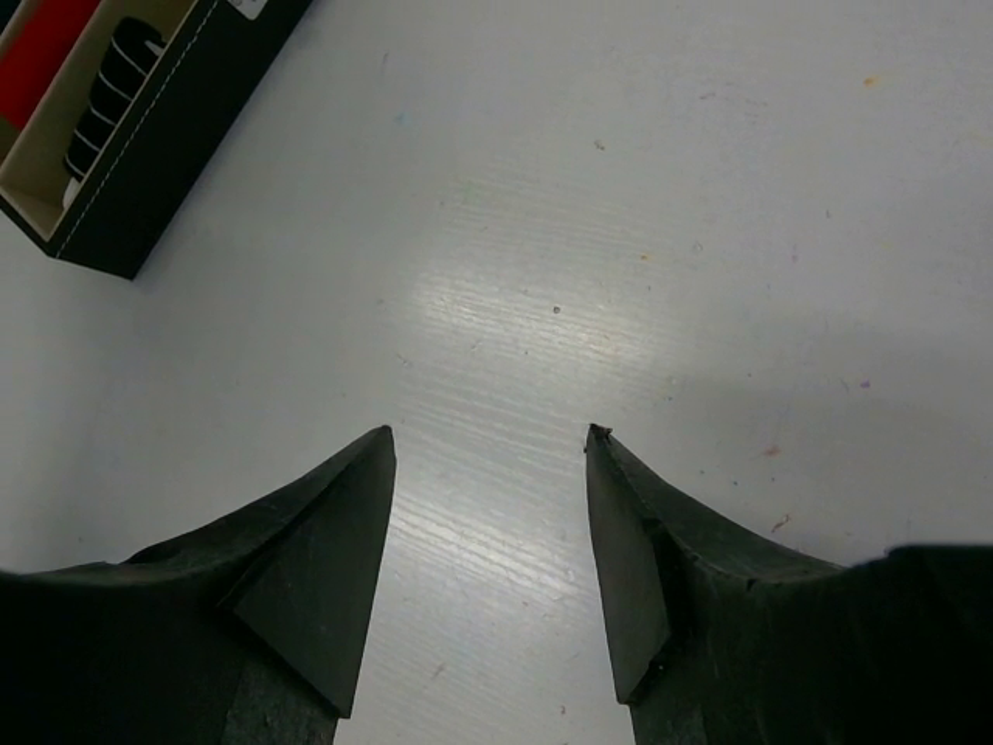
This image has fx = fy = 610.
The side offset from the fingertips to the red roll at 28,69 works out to 0.261 meters to the left.
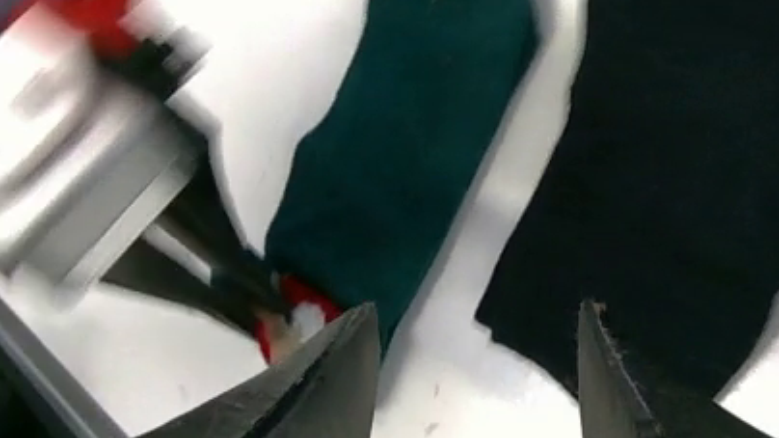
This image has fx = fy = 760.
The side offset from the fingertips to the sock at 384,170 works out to 0.042 meters to the left.
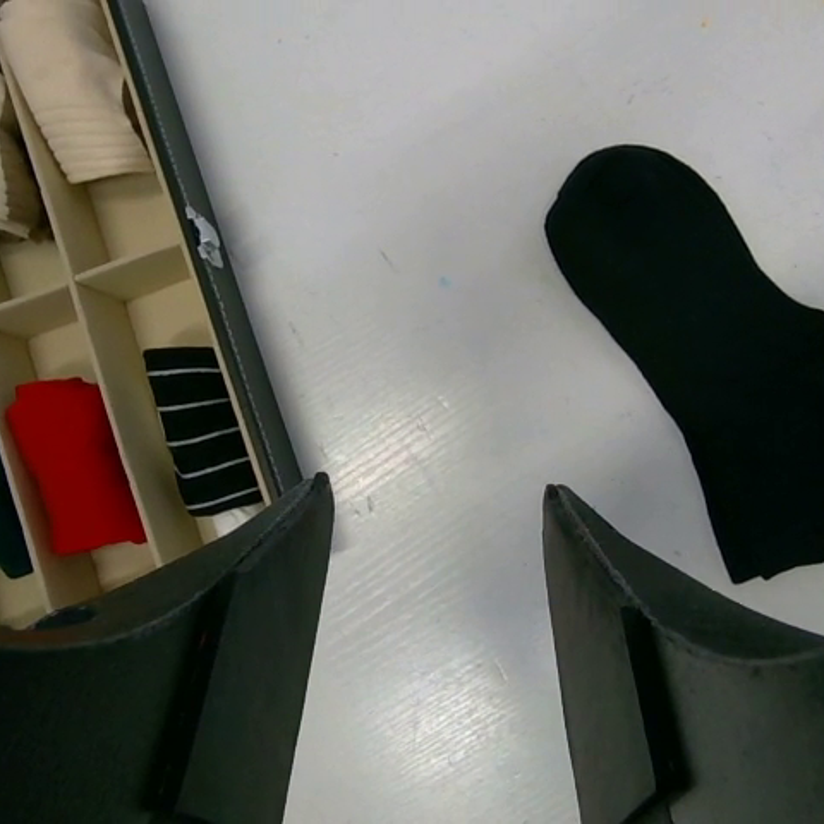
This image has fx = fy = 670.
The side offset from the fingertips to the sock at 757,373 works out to 0.161 meters to the right.
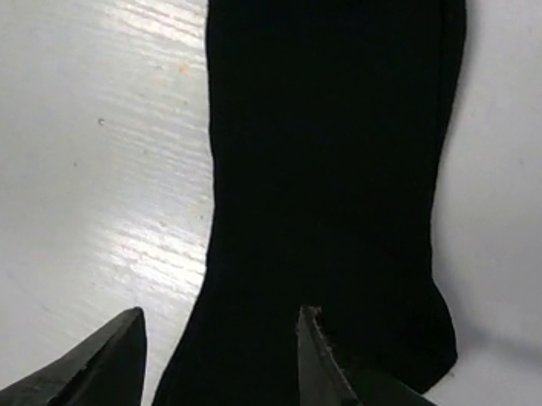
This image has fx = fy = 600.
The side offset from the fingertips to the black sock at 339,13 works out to 0.040 meters to the right.
